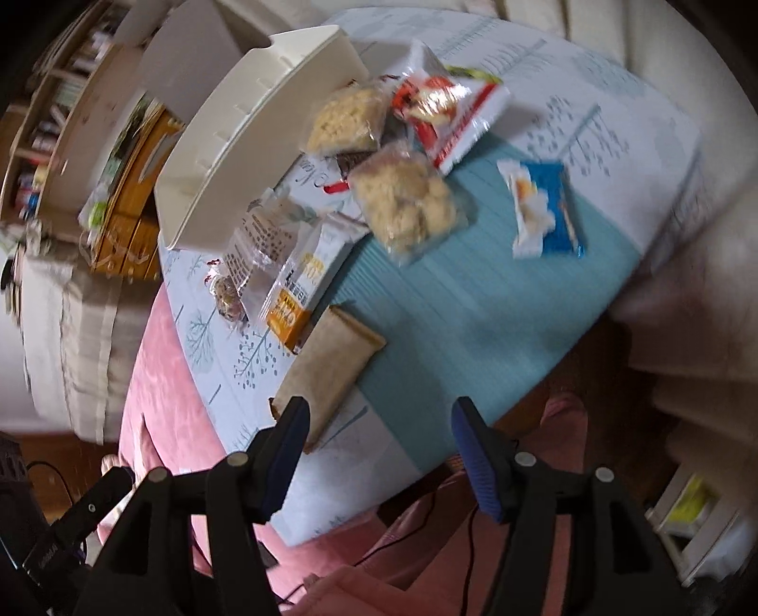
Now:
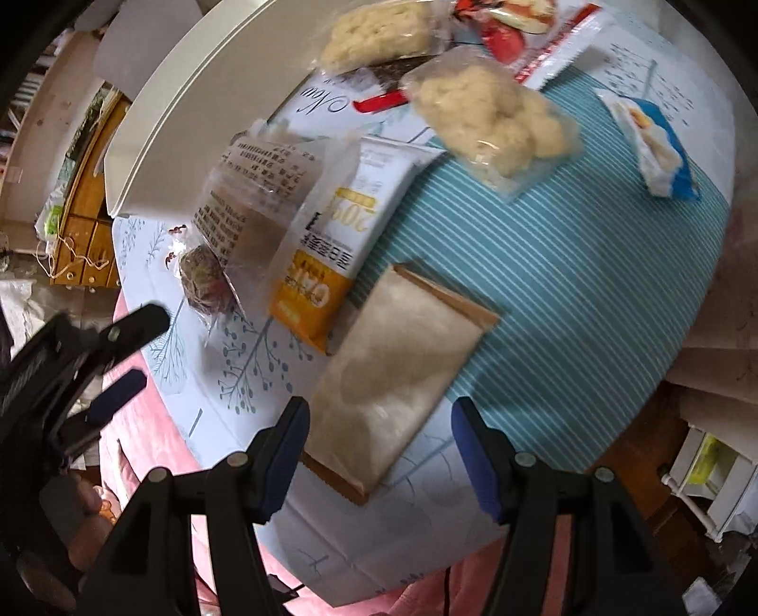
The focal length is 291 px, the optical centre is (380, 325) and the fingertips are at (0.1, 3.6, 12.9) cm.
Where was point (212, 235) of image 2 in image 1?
[234, 276]
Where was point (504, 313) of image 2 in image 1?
[391, 339]
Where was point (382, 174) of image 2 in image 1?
[329, 248]
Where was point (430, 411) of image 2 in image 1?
[345, 394]
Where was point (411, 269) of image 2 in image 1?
[342, 308]
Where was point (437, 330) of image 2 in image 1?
[349, 346]
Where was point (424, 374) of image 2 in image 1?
[341, 371]
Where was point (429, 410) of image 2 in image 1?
[345, 393]
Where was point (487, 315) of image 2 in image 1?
[379, 339]
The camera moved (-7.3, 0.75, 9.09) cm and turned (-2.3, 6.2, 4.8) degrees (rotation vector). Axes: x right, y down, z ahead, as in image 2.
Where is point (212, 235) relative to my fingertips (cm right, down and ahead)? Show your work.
Match in image 1: (234, 276)
Lens distortion: too large to triangulate
Depth by eye ≈ 14.0 cm
Right of the camera ≈ -9.6 cm
Down from the camera ≈ -5.1 cm
Offset = (right, down, depth) - fingertips = (-9.6, -5.1, 14.0) - (0.1, 3.6, 12.9) = (-9.7, -8.7, 1.1) cm
Would the fingertips close on that exact spot? no
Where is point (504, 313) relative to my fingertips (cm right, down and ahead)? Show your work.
Match in image 1: (391, 339)
Lens distortion: small
Without the rotation = (391, 339) rotated by (2.3, -6.2, -4.8) degrees = (360, 328)
Parallax in x = 360 - 504 = -144 px
Pixels from centre = 360 - 380 = -20 px
Depth = (focal length · move right - pixels from centre · move ahead) / parallax = (291 · (-7.3) - (-20) · 9.09) / (-144) = (-2124.3 - (-181.8)) / (-144) = -1942.5 / (-144) = 13.5 cm
Right of the camera ≈ 6.2 cm
Down from the camera ≈ -0.6 cm
Offset = (right, down, depth) - fingertips = (6.2, -0.6, 13.5) - (0.1, 3.6, 12.9) = (6.1, -4.2, 0.6) cm
Would the fingertips close on that exact spot? no
